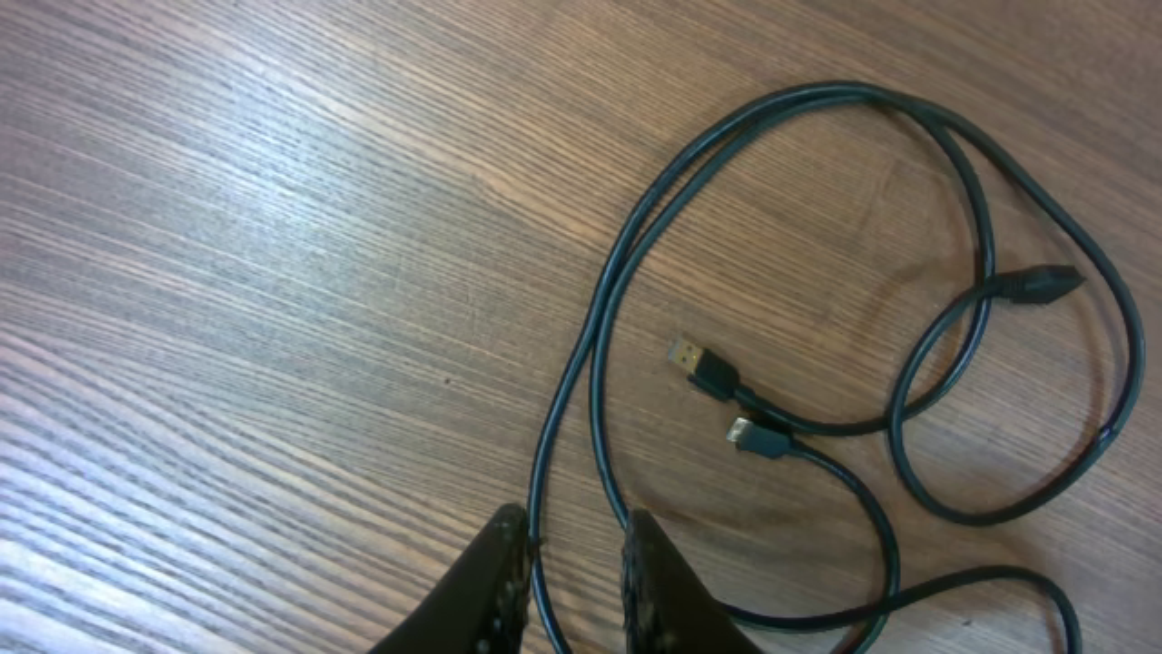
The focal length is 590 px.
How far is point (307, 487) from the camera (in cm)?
23.3
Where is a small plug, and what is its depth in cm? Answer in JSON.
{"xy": [1039, 284], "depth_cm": 26.1}
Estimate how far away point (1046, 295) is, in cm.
26.7
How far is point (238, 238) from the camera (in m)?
0.228
